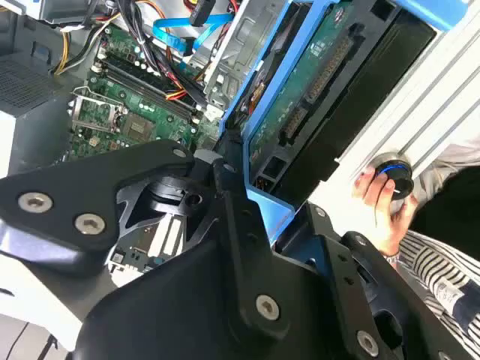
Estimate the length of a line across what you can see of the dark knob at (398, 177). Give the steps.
True size ≈ 6.1 cm
Endpoints: (387, 161), (409, 193)
Apparent size = √((409 - 387)² + (193 - 161)²) = 39 px
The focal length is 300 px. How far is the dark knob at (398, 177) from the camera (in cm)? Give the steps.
Depth = focal length × true size / apparent size = 300 × 6.1 / 39 = 46.9 cm
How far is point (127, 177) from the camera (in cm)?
8.5
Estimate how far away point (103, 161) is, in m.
0.086
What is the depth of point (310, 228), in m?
0.110
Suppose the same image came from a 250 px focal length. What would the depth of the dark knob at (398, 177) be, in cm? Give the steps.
Depth = focal length × true size / apparent size = 250 × 6.1 / 39 = 39.1 cm
